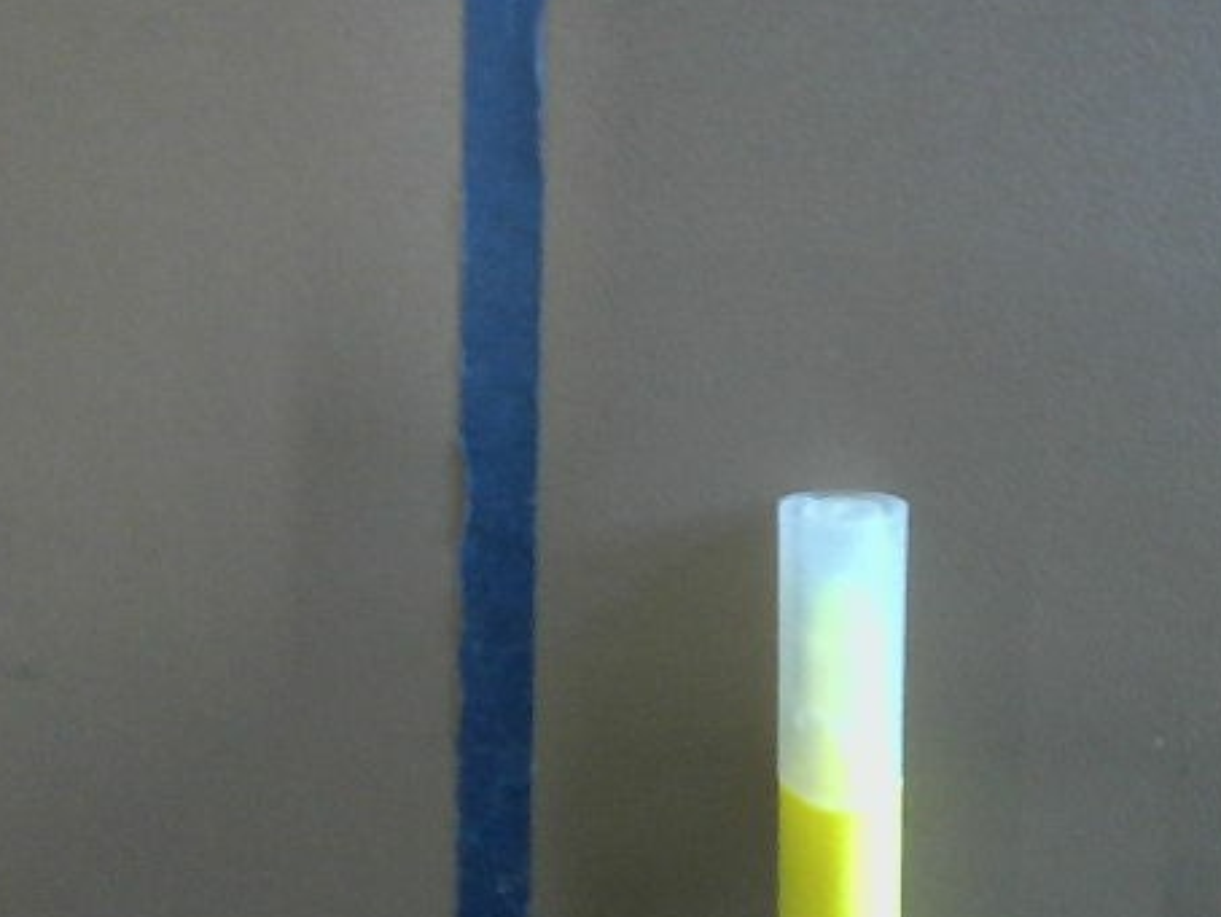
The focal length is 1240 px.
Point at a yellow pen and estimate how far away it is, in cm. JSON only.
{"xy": [840, 539], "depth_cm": 14.9}
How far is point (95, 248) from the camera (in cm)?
15.6
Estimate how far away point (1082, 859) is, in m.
0.167
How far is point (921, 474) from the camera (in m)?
0.159
